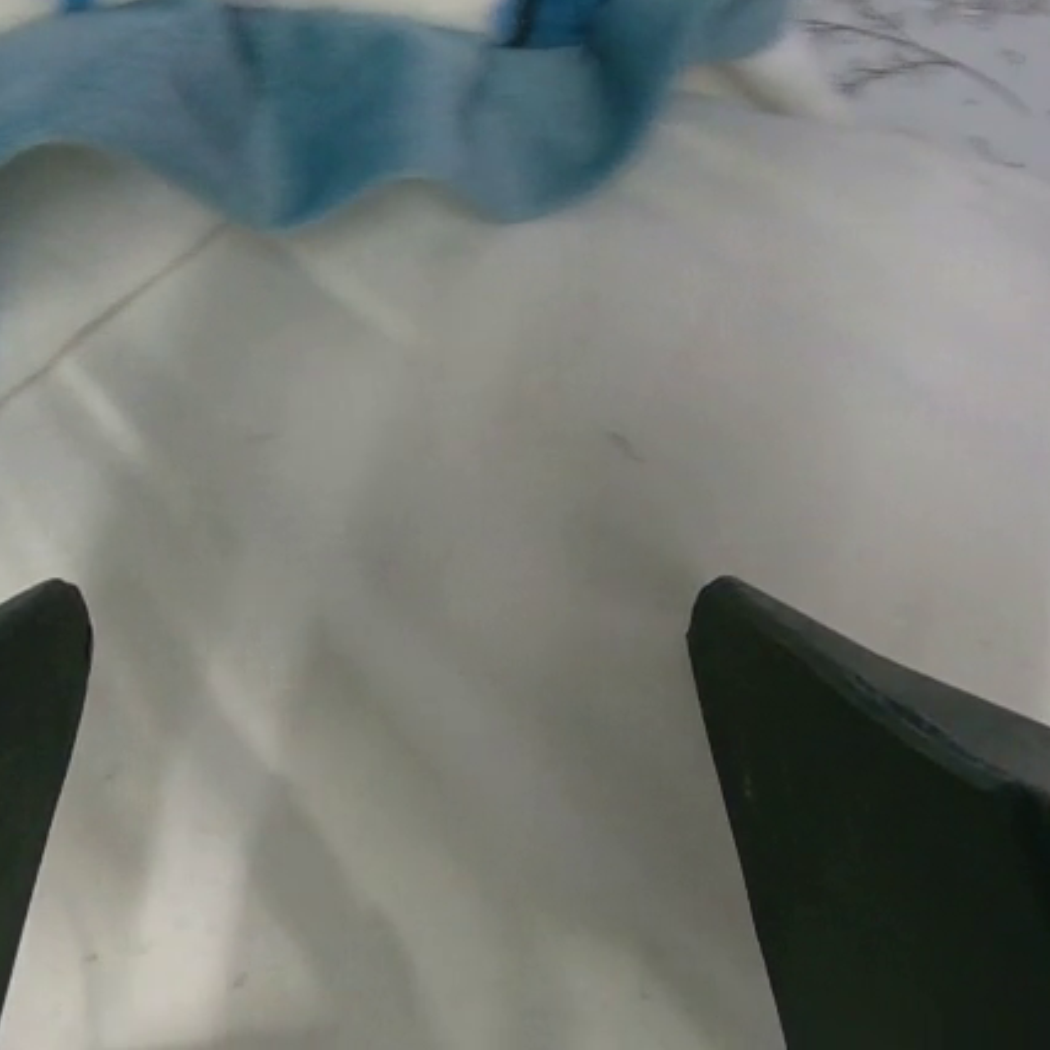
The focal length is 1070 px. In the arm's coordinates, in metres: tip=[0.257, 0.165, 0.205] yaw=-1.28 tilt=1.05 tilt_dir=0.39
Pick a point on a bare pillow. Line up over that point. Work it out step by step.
Bare pillow: at (940, 387)
Spot straight below the gripper: (401, 605)
Error right in the picture: about 0.082 m
Error up in the picture: about 0.032 m
Picture right, in the arm's axes = (cos(yaw), sin(yaw)) = (cos(-1.28), sin(-1.28)) = (0.287, -0.958)
Picture up, in the arm's axes = (-sin(yaw), cos(yaw)) = (0.958, 0.287)
Move = error right * picture right + error up * picture up = 0.082 * (0.287, -0.958) + 0.032 * (0.958, 0.287) = (0.054, -0.069) m
Target = tip + move = (0.257, 0.165) + (0.054, -0.069) = (0.311, 0.096) m
Length of the move = sqrt(0.054^2 + (-0.069)^2) = 0.088 m
Lined up before moving (within 0.02 m)? 0.088 >= 0.02, so no
